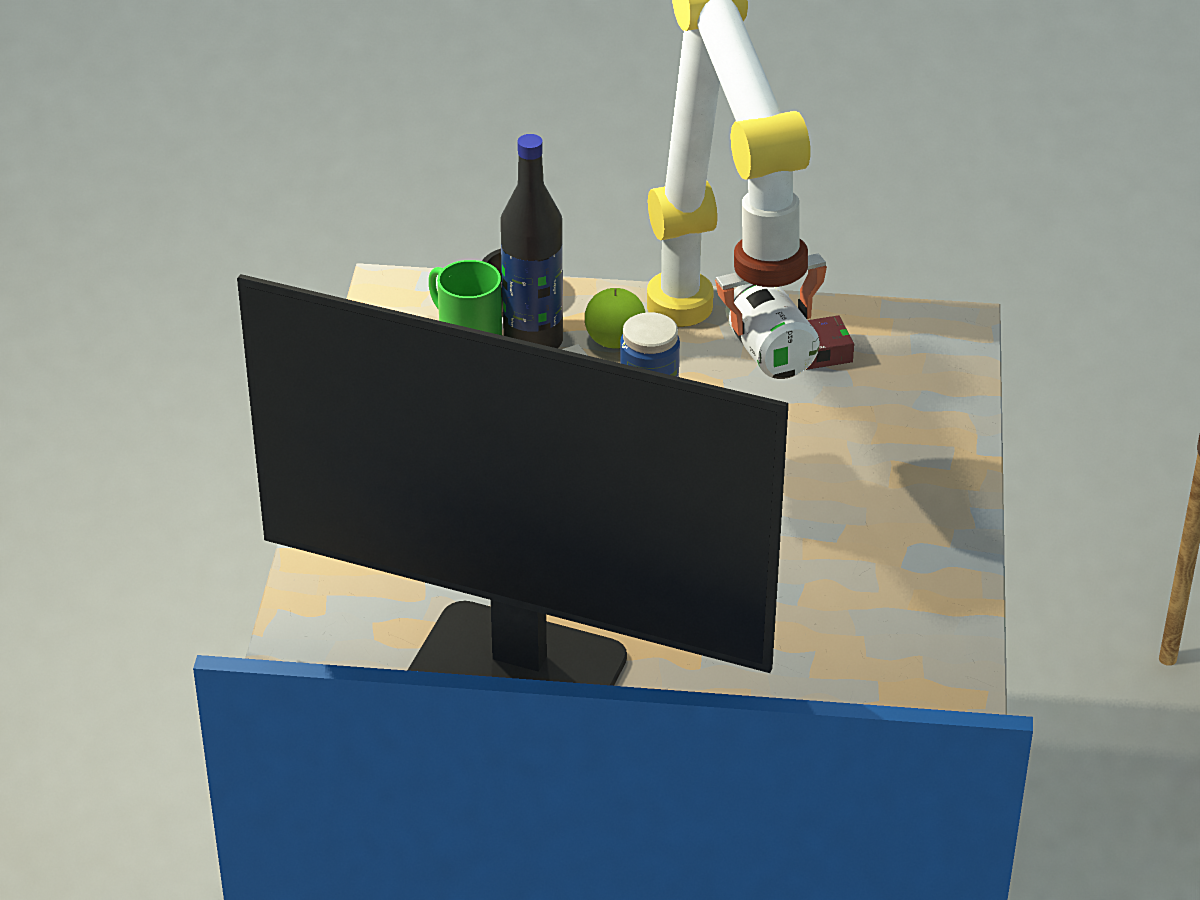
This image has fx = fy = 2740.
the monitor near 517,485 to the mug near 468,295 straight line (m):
0.69
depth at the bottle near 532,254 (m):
3.36
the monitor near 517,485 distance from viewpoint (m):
2.84
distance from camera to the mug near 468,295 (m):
3.48
